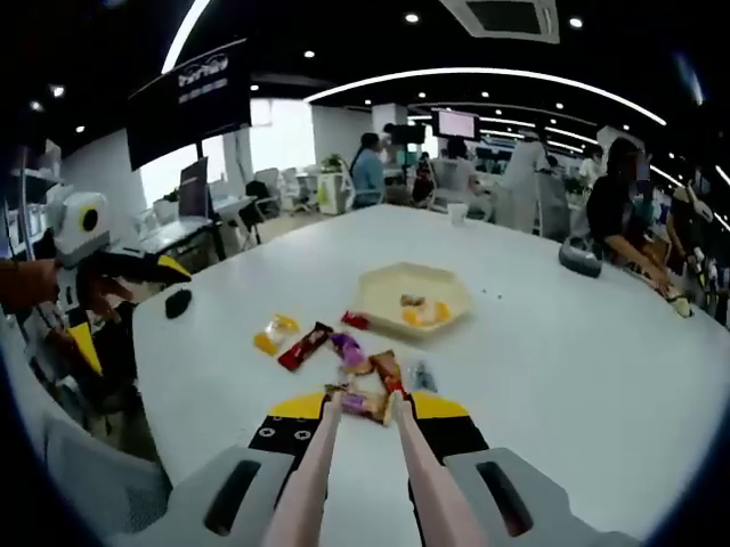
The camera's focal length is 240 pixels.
Operator: Let me know the depth of point 492,293. A rough figure will do.
Robot: Approximately 0.50 meters
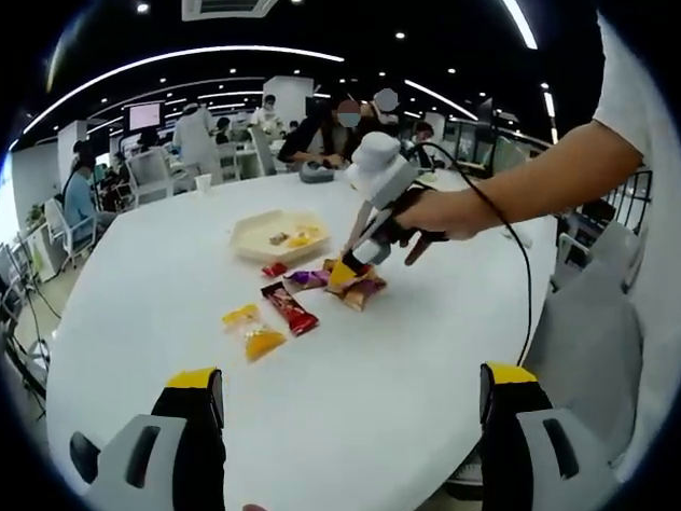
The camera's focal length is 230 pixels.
Operator: Let me know the depth of point 334,319. A rough figure will do.
Robot: Approximately 0.36 meters
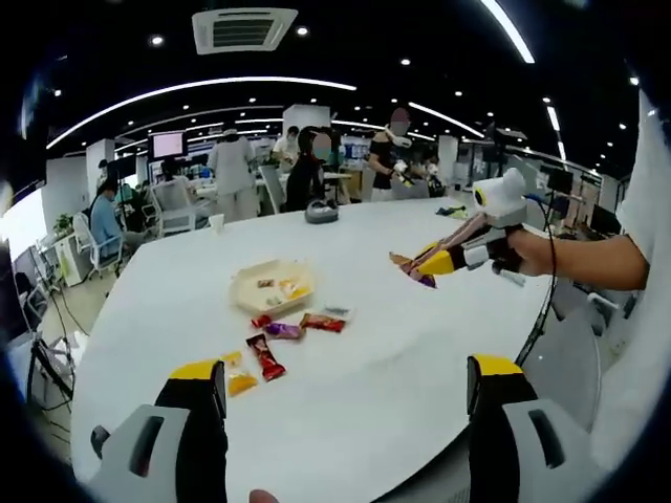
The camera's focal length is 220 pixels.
Operator: Let me know the depth of point 195,359. A rough figure will do.
Robot: Approximately 0.31 meters
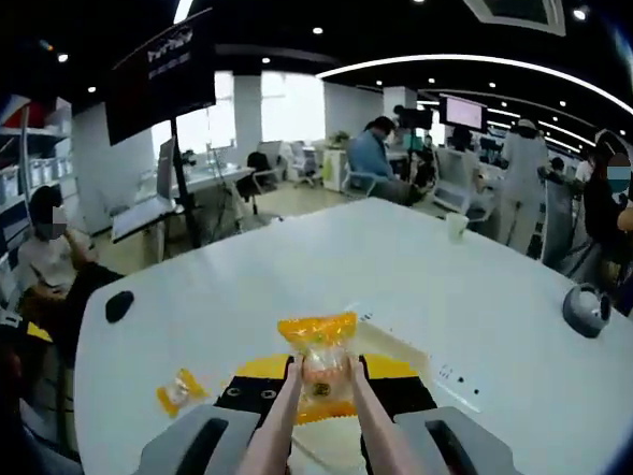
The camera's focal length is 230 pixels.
Operator: Let me know the depth of point 408,101. A rough figure will do.
Robot: Approximately 4.86 meters
